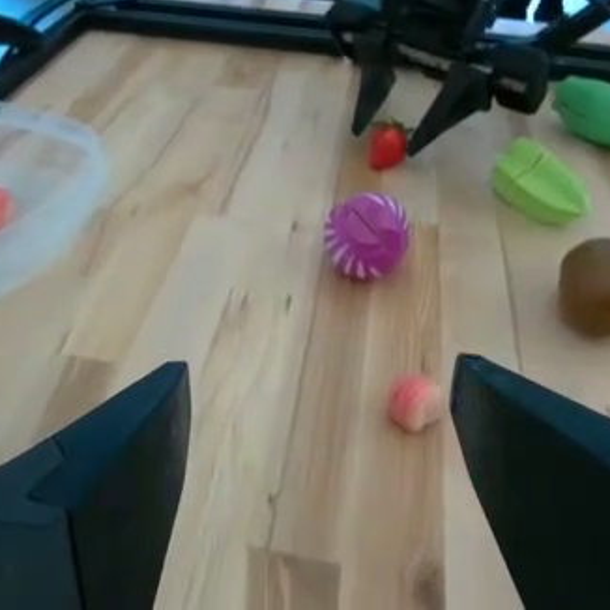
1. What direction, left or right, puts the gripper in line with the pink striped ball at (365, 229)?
right
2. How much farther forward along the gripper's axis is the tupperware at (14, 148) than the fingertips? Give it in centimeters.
38.1 cm
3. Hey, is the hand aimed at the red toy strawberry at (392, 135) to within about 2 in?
no
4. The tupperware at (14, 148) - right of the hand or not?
no
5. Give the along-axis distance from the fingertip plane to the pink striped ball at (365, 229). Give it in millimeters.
265 mm
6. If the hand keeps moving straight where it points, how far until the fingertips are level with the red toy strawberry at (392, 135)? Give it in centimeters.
40.8 cm
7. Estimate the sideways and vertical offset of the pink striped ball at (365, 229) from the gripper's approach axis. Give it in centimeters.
5.2 cm to the right, 4.3 cm down
